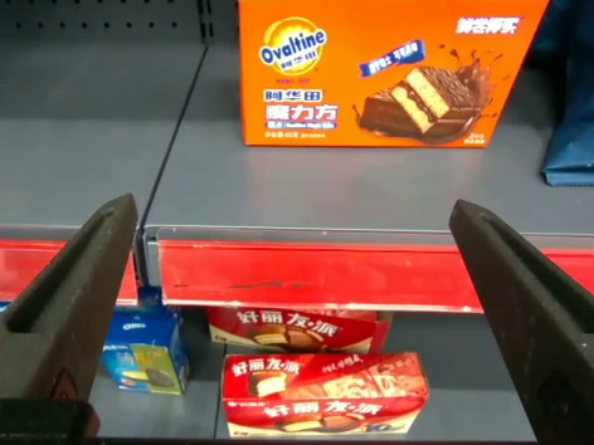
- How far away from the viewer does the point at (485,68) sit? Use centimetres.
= 26.8
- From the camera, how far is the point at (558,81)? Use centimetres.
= 38.3
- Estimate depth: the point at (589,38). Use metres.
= 0.297
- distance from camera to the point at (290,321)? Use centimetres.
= 57.8
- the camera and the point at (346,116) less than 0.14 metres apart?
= no
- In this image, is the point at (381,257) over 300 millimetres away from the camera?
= no
